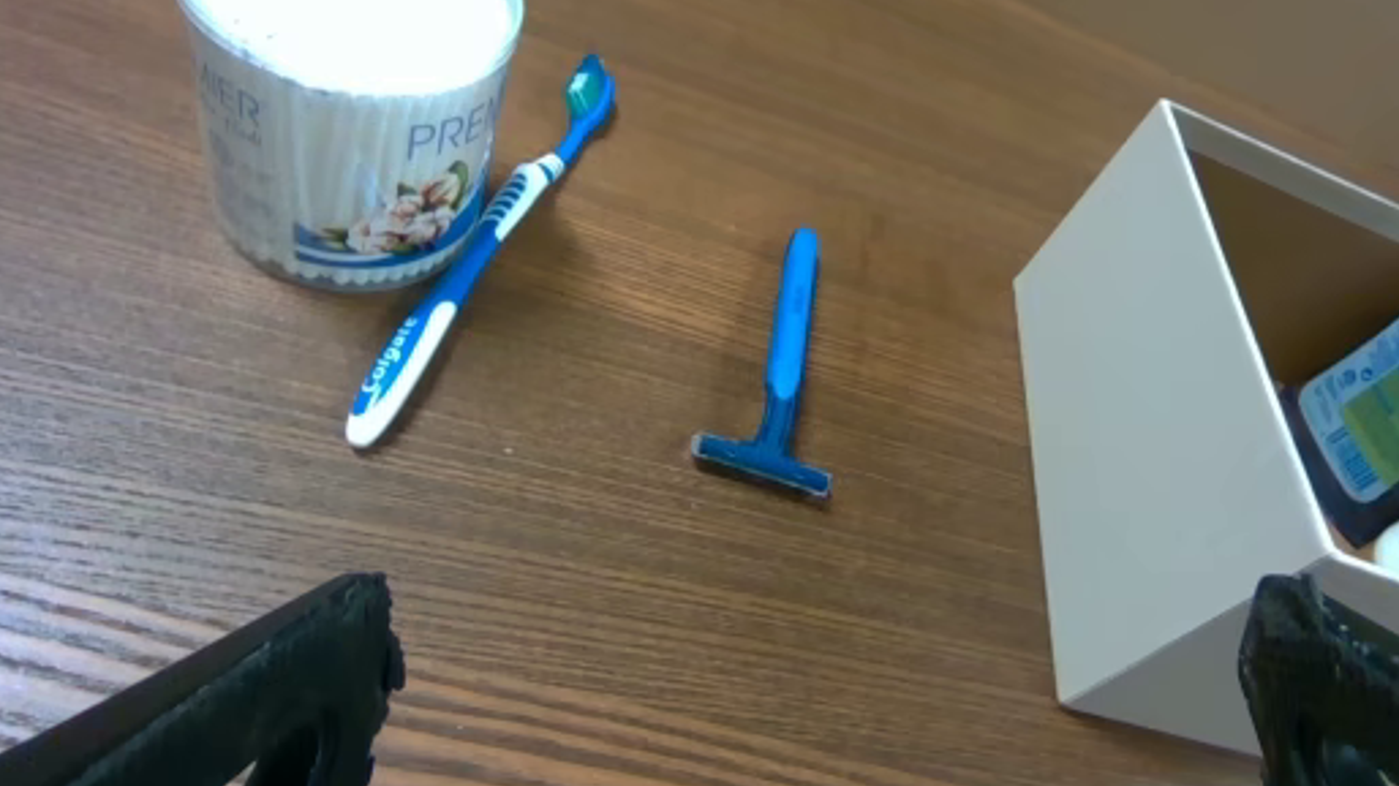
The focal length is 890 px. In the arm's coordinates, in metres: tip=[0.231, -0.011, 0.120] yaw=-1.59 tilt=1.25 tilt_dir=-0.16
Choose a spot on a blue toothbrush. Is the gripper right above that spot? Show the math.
Blue toothbrush: pixel (406, 354)
Going straight down, the gripper lands: below the image
Offset right in the image ~ -0.070 m
Offset up in the image ~ 0.115 m
Image right, in the arm's axes = (cos(yaw), sin(yaw)) = (cos(-1.59), sin(-1.59)) = (-0.019, -1.000)
Image up, in the arm's axes = (-sin(yaw), cos(yaw)) = (1.000, -0.019)
Move = offset right * image right + offset up * image up = -0.070 * (-0.019, -1.000) + 0.115 * (1.000, -0.019) = (0.116, 0.068) m
Goal = tip + move = (0.231, -0.011) + (0.116, 0.068) = (0.347, 0.057) m
Length of the move = sqrt(0.116**2 + 0.068**2) = 0.134 m
Lined up (within 0.02 m)? 0.134 >= 0.02, so no
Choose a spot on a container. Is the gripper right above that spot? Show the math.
Container: pixel (347, 167)
Going straight down, the gripper lands: below the image
Offset right in the image ~ -0.095 m
Offset up in the image ~ 0.135 m
Image right, in the arm's axes = (cos(yaw), sin(yaw)) = (cos(-1.59), sin(-1.59)) = (-0.019, -1.000)
Image up, in the arm's axes = (-sin(yaw), cos(yaw)) = (1.000, -0.019)
Move = offset right * image right + offset up * image up = -0.095 * (-0.019, -1.000) + 0.135 * (1.000, -0.019) = (0.137, 0.092) m
Goal = tip + move = (0.231, -0.011) + (0.137, 0.092) = (0.368, 0.081) m
Length of the move = sqrt(0.137**2 + 0.092**2) = 0.165 m
Lined up (within 0.02 m)? 0.165 >= 0.02, so no
